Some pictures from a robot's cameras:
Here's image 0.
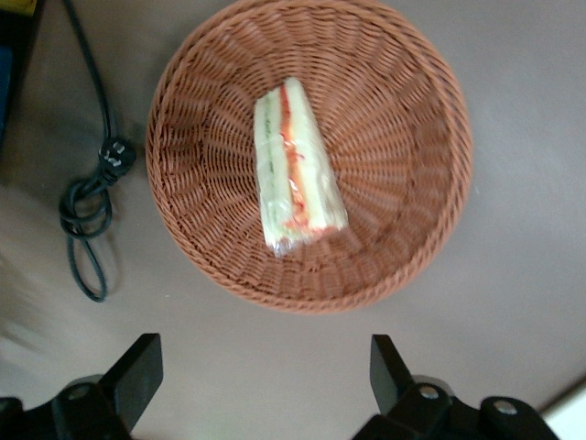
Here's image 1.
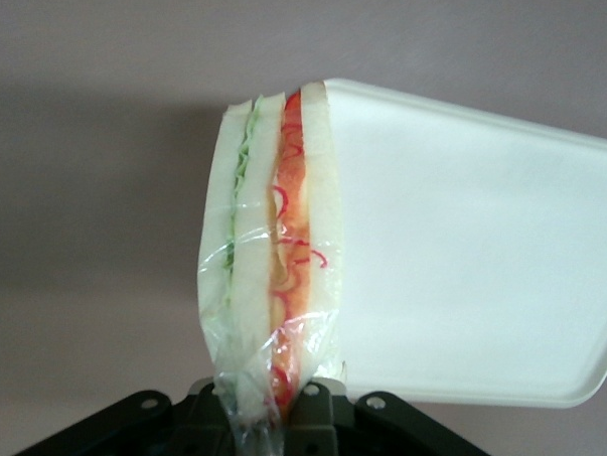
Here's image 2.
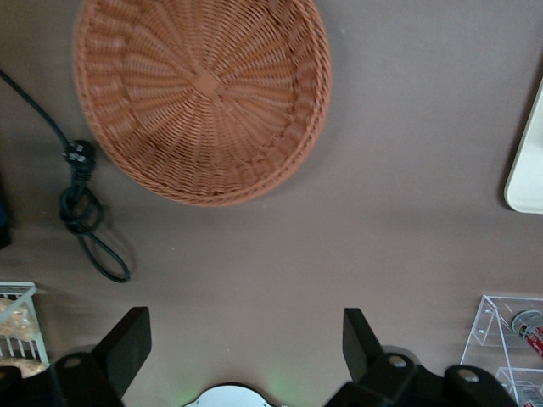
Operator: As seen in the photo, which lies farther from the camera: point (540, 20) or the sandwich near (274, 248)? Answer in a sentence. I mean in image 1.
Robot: From the camera's viewpoint, the farther of point (540, 20) and the sandwich near (274, 248) is point (540, 20).
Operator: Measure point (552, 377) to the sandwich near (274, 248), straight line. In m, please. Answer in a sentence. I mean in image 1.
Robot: The distance from point (552, 377) to the sandwich near (274, 248) is 0.42 m.
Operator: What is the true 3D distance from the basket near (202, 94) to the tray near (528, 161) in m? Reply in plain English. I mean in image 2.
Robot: Straight-line distance, the basket near (202, 94) to the tray near (528, 161): 0.44 m.
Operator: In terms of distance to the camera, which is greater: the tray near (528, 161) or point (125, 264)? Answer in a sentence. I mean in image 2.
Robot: Between the tray near (528, 161) and point (125, 264), the greater distance from the camera belongs to point (125, 264).
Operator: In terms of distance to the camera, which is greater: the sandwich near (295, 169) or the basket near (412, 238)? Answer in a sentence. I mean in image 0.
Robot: Of the sandwich near (295, 169) and the basket near (412, 238), the camera is farther from the basket.
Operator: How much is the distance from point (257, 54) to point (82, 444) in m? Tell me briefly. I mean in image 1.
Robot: distance from point (257, 54) to point (82, 444) is roughly 0.24 m
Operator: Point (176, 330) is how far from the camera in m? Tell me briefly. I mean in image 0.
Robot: Point (176, 330) has a depth from the camera of 0.48 m.
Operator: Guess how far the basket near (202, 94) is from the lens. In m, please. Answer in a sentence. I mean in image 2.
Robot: The camera sees the basket near (202, 94) at a depth of 0.42 m.
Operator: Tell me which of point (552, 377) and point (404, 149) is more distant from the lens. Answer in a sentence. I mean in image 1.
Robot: Ranking point (552, 377) and point (404, 149) by depth, the farther comes out as point (552, 377).
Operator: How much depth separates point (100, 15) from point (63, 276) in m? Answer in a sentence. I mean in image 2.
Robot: Point (63, 276) sits deeper in the scene than point (100, 15), by 0.18 m.
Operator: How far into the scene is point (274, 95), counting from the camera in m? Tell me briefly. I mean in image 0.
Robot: The depth of point (274, 95) is 0.32 m.
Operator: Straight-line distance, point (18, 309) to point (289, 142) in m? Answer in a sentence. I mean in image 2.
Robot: In the real scene, point (18, 309) and point (289, 142) are separated by 0.49 m, point to point.
